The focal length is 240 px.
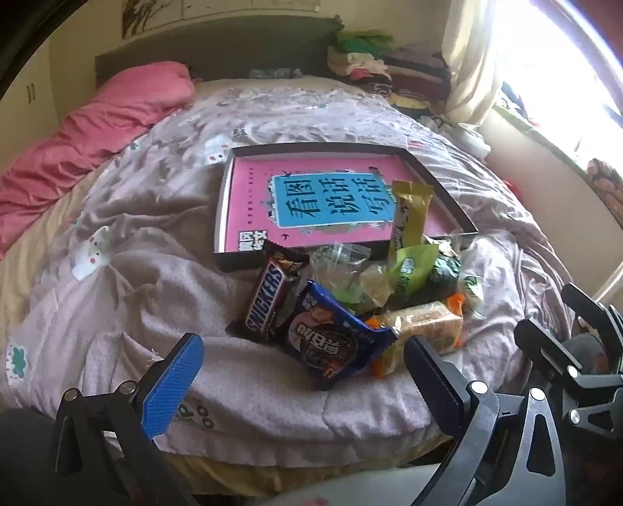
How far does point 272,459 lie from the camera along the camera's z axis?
0.463 feet

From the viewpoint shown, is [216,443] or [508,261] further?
[508,261]

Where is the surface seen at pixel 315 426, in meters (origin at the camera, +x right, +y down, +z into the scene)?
(0.007, 0.113, 0.142)

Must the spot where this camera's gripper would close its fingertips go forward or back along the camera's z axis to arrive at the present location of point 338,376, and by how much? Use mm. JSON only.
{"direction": "forward", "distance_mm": 27}

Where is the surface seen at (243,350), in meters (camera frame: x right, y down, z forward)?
(-0.047, 0.063, 0.168)

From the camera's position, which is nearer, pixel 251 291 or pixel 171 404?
pixel 171 404

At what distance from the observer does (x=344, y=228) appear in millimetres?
270

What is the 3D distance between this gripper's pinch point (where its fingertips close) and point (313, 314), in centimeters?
3.5

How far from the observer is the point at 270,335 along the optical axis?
0.183 meters

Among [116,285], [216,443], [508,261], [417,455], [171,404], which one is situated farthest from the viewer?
[508,261]

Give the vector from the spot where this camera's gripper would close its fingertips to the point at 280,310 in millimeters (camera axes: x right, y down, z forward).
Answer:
(-21, 1, 58)

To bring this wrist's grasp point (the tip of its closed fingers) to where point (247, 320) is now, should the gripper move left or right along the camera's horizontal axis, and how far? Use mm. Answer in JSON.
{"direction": "left", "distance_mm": 46}

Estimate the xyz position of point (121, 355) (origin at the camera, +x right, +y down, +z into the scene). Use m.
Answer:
(-0.159, 0.077, 0.151)

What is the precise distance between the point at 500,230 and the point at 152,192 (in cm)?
54.2

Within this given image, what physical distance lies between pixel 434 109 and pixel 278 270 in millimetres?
1940

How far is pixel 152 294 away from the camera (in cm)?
17.7

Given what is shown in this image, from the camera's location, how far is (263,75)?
4.315 ft

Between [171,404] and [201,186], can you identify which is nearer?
[171,404]

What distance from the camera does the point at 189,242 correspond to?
0.243 meters

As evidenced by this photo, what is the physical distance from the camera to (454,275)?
0.196 meters

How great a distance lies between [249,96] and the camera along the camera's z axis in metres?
0.716

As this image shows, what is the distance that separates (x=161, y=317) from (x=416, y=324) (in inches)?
8.15

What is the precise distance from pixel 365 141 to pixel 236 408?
527 millimetres

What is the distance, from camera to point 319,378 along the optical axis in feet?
0.528

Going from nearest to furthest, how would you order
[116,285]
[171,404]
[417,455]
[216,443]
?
[171,404], [216,443], [417,455], [116,285]

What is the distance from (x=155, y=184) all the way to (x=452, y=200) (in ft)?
1.444

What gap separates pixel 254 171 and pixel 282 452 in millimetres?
351
